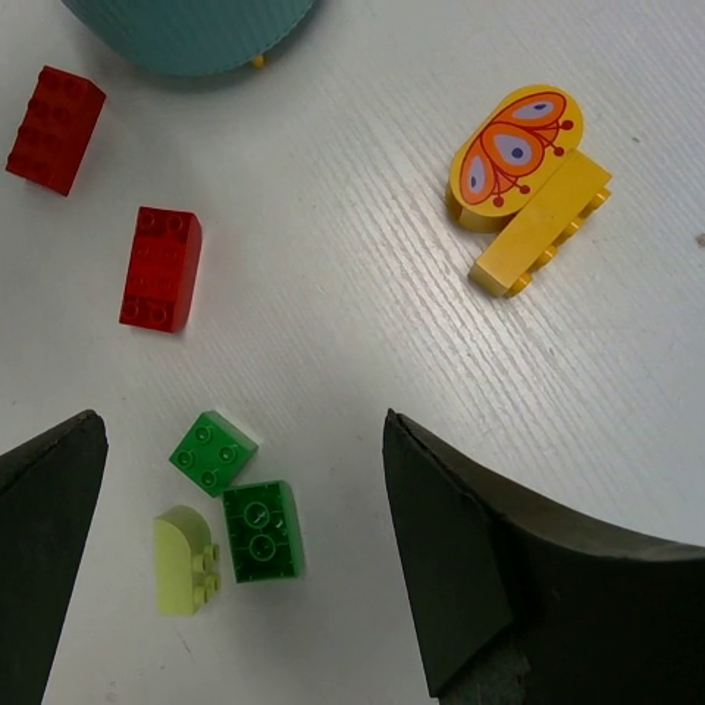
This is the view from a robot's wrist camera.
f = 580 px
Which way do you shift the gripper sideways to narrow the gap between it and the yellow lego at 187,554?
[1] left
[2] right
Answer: 1
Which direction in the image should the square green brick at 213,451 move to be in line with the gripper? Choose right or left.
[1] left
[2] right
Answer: 2
